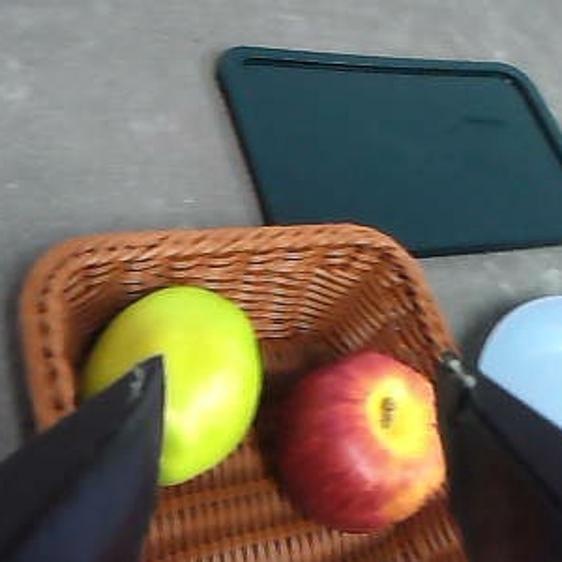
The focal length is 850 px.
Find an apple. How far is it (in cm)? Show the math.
Position in the image: (356, 424)
Endpoints: (345, 358), (371, 530)
Span in the image = √((371 − 345)² + (530 − 358)²) = 174 px
Actual span ≈ 6.9 cm
Distance = focal length × actual span / span in the image = 850 × 6.9 / 174 = 33.7 cm
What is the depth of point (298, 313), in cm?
43.8
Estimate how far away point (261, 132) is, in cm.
52.8
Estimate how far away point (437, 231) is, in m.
0.537
